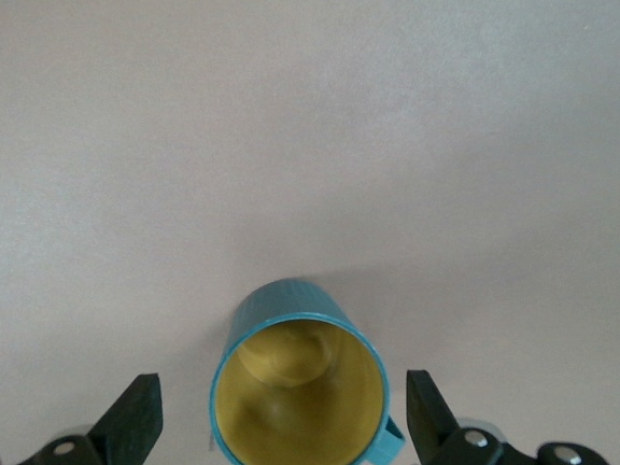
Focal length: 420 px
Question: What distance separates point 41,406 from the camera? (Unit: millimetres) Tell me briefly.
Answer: Around 274 millimetres.

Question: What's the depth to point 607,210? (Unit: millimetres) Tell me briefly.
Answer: It's about 296 millimetres away.

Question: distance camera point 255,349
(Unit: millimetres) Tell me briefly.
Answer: About 279 millimetres.

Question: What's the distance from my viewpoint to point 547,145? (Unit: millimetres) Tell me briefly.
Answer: About 288 millimetres.

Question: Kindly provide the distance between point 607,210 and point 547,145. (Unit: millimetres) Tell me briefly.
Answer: About 66 millimetres, straight-line.

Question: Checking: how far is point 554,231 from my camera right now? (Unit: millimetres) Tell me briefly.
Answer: Maybe 294 millimetres.

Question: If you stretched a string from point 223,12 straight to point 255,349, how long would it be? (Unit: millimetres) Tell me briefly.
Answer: 220 millimetres or so.

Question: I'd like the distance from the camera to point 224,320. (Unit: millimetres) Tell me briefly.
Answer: Roughly 279 millimetres from the viewpoint.

